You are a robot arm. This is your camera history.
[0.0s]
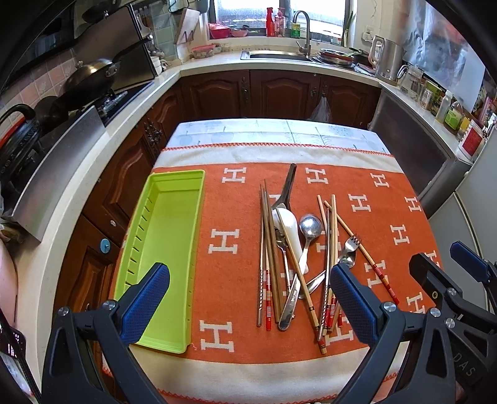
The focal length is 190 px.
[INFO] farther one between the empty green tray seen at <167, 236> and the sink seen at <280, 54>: The sink
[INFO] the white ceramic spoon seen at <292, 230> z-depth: 0.295 m
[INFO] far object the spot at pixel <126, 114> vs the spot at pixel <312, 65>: The spot at pixel <312, 65>
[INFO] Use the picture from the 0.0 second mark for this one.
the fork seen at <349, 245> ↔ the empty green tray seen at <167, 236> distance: 0.305 m
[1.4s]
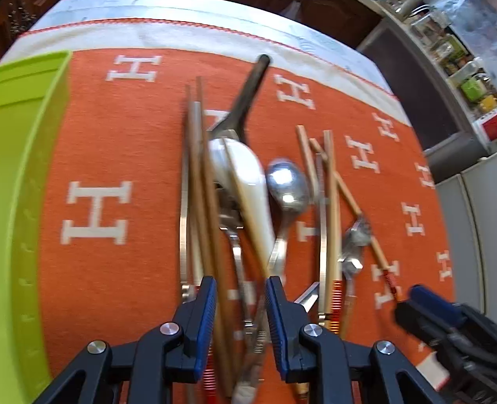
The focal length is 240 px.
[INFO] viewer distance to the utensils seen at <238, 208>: 0.167 m
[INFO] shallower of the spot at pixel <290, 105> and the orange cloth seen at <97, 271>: The orange cloth seen at <97, 271>
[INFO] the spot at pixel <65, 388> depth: 0.036 m
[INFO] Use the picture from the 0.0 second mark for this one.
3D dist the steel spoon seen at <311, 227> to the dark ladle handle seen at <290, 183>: 0.088 m
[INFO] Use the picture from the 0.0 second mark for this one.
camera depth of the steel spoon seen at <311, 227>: 0.305 m
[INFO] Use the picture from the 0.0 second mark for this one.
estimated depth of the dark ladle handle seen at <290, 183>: 0.339 m
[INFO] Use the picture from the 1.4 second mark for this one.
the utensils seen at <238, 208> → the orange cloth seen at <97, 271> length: 0.104 m
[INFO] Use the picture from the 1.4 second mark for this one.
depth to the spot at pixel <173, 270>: 0.144 m
